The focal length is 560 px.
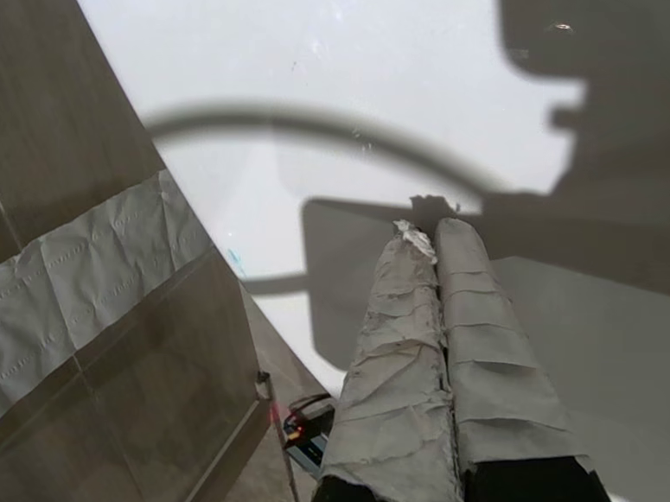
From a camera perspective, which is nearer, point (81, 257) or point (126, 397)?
point (81, 257)

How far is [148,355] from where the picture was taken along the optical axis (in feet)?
2.150

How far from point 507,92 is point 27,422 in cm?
53.4

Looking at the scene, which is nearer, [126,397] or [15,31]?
[15,31]

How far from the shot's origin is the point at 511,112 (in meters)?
0.116

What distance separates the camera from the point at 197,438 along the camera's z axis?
0.757 m

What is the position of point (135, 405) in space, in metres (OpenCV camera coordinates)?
(-0.224, 0.175, 0.640)

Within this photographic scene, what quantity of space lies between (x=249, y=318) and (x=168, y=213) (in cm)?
39.6

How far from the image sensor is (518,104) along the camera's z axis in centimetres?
11.4

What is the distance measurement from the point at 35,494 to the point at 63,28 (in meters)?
0.428

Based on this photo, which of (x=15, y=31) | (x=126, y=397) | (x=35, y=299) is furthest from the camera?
(x=126, y=397)

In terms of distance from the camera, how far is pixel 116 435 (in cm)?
61.5

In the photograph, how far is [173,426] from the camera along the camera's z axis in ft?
2.320

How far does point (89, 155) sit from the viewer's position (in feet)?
1.871

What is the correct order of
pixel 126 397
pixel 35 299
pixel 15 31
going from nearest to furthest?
1. pixel 35 299
2. pixel 15 31
3. pixel 126 397

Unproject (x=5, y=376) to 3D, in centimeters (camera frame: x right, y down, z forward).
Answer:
(-21.7, 8.3, 38.1)

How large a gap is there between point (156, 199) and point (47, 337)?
0.136m

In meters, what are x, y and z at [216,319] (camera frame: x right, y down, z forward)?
(-0.162, 0.094, 0.780)

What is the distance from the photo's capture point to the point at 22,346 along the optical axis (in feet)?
1.279

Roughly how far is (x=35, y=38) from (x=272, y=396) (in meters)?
0.606

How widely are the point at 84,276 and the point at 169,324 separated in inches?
10.78

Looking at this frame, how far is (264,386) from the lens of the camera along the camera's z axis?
0.898 m
